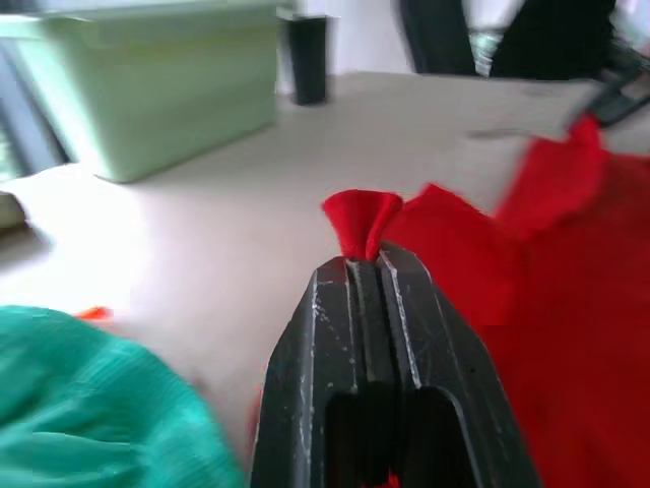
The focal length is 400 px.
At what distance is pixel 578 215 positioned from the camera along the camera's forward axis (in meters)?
0.24

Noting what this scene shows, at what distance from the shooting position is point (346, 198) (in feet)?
0.33

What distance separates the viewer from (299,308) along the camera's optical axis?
0.07 meters

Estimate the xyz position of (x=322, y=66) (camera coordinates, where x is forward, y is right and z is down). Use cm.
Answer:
(52.5, -0.4, -23.3)

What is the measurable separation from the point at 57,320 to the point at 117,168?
0.23 metres

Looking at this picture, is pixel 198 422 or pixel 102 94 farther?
pixel 102 94

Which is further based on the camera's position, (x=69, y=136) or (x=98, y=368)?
(x=69, y=136)

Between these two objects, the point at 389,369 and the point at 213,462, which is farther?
the point at 213,462

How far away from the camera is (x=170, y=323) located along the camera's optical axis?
0.20 meters

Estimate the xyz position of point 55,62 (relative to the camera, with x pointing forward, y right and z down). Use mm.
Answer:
(302, -208, -139)

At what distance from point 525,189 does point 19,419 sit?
0.29 meters

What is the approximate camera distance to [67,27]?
28.2 cm

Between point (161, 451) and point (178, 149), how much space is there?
11.58 inches

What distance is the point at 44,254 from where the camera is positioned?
0.867 ft

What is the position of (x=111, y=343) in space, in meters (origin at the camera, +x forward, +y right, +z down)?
(0.151, -0.082, 0.038)

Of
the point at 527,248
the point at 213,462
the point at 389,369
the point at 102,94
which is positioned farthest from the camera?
the point at 102,94

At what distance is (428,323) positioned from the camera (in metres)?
0.06

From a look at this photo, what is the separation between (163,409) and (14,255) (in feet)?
0.69

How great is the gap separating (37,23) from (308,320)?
354 millimetres

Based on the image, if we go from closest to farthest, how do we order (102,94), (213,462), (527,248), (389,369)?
(389,369) < (213,462) < (527,248) < (102,94)

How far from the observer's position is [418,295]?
0.221ft

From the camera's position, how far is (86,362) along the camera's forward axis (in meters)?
0.14

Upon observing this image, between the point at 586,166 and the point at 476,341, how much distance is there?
293 millimetres
